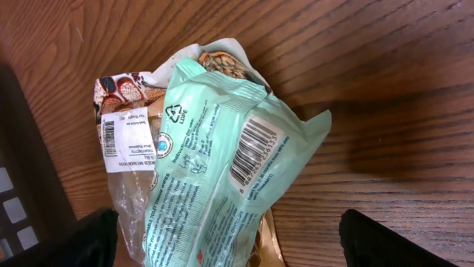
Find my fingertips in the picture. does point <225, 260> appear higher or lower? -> lower
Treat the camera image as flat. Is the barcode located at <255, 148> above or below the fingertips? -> above
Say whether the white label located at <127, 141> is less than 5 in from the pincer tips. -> yes
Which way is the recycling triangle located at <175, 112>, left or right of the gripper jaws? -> left
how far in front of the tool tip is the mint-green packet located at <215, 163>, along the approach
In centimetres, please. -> 2.2 cm
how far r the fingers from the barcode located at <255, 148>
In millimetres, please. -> 30 mm
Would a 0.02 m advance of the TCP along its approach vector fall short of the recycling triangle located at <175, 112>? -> yes
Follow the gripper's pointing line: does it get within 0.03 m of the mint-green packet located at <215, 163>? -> yes
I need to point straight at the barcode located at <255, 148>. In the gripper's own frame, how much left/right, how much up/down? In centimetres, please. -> 0.8 cm right, 2.6 cm up
